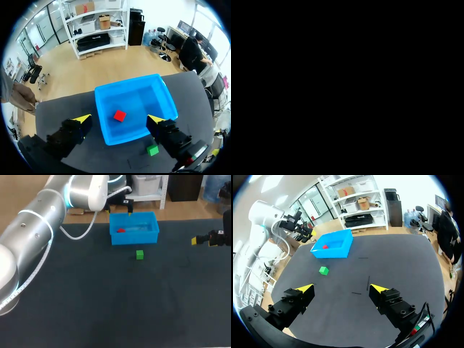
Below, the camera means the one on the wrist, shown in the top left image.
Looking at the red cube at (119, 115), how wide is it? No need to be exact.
3 centimetres

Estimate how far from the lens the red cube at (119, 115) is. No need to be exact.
22 centimetres

